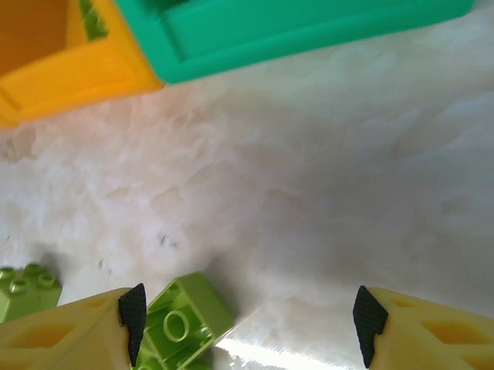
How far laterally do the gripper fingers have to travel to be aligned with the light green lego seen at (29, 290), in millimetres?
left 135
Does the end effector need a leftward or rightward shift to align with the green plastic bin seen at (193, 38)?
left
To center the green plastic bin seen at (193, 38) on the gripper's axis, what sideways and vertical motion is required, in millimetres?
left 22, up 74
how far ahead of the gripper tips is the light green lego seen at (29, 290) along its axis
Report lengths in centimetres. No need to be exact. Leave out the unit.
7
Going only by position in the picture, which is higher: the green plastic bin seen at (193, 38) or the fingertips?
the green plastic bin seen at (193, 38)
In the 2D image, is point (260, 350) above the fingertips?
no
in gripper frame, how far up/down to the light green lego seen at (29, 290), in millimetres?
down 66
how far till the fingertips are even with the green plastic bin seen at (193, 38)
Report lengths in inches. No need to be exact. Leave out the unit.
3
